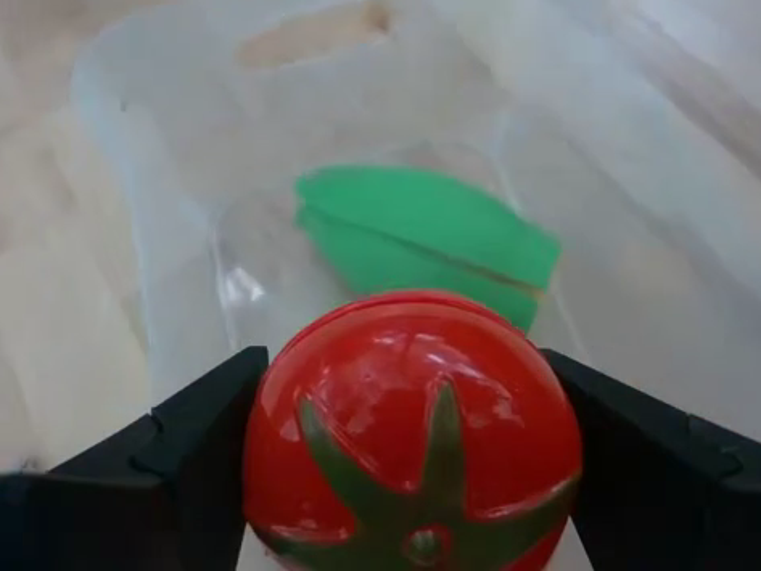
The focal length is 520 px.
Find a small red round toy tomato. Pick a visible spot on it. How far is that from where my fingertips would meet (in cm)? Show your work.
Where the fingertips would meet: at (409, 377), depth: about 11.0 cm
Small red round toy tomato: at (412, 459), depth: about 6.8 cm
Ahead = object depth - fingertip depth = 6.8 - 11.0 = -4.2 cm
Right of the fingertips: about -0.3 cm
Down from the fingertips: about 0.3 cm
Straight-line distance = sqrt(ahead^2 + right^2 + down^2) = sqrt((-4.2)^2 + (-0.3)^2 + 0.3^2) = 4.2 cm
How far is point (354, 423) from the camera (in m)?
0.069
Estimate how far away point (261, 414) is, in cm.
7.6
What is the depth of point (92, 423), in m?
0.187
